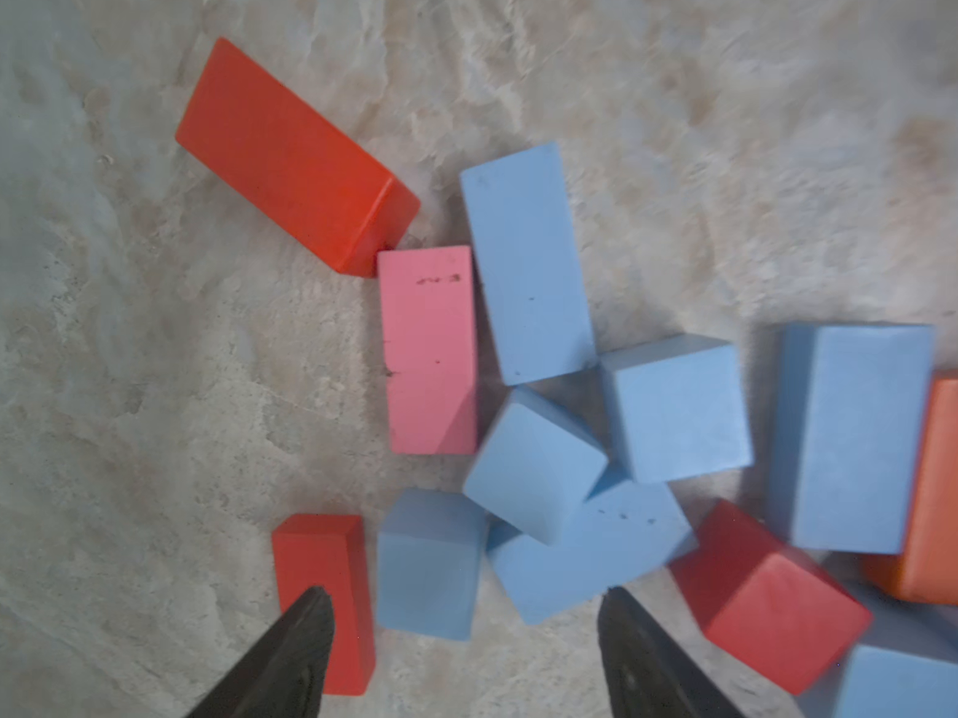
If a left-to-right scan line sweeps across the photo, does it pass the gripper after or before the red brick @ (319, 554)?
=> After.
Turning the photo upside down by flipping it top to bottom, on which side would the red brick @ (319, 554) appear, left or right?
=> Left.
